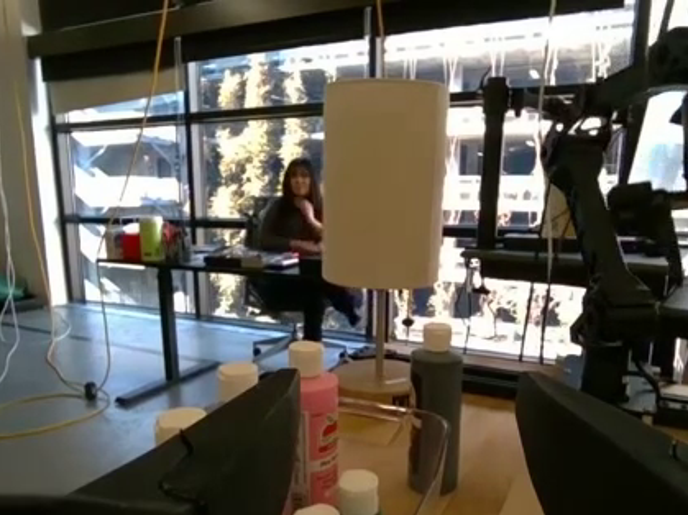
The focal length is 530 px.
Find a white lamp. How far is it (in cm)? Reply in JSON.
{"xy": [383, 113], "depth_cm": 60.7}
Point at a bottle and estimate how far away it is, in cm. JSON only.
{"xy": [435, 361], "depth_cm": 48.4}
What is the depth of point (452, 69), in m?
3.272
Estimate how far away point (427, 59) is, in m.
3.316
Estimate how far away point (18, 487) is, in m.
1.985
